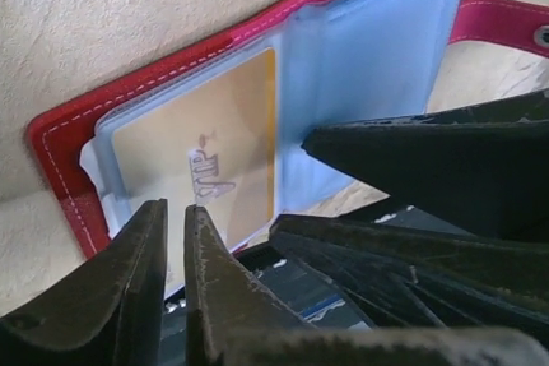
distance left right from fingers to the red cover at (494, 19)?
0.12 m to the right, more or less.
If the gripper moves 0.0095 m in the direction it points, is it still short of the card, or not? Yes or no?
yes
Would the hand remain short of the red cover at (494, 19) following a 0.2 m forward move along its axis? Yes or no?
no
